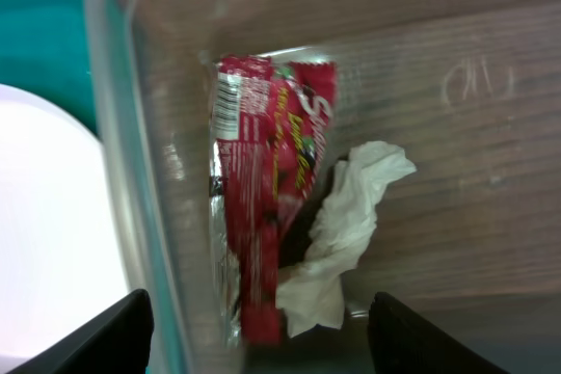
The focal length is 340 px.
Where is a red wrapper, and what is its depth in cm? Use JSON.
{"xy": [274, 99], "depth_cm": 16.6}
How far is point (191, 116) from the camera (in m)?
0.197
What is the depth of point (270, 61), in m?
0.168
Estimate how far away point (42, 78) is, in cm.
19.8
